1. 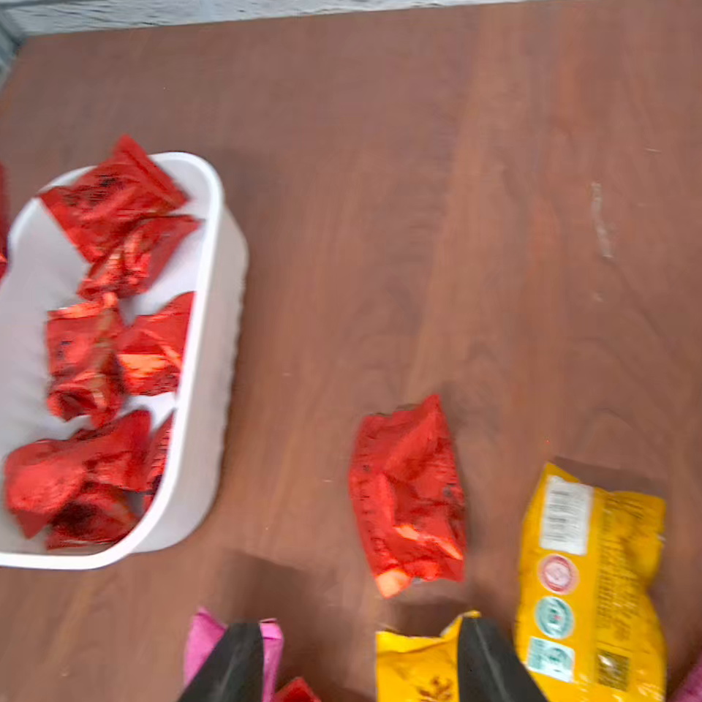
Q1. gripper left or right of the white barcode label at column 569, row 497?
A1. left

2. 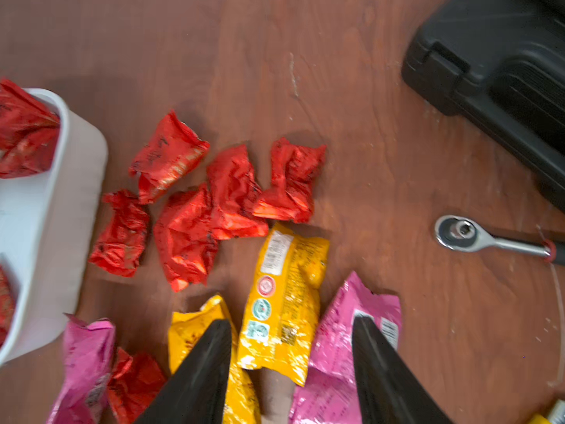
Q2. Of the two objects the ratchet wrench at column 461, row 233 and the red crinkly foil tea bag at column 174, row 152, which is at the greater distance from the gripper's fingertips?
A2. red crinkly foil tea bag

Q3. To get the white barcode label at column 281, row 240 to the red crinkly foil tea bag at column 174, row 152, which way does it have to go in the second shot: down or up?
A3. up

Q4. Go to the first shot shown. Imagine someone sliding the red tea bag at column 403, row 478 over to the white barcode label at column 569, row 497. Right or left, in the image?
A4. right

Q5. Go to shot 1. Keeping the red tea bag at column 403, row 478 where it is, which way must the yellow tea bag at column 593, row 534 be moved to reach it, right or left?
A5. left

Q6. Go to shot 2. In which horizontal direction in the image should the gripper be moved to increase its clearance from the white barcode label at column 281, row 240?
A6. right

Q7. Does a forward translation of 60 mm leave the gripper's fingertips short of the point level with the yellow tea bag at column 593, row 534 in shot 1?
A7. yes

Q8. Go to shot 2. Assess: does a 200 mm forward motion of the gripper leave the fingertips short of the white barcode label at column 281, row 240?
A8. no

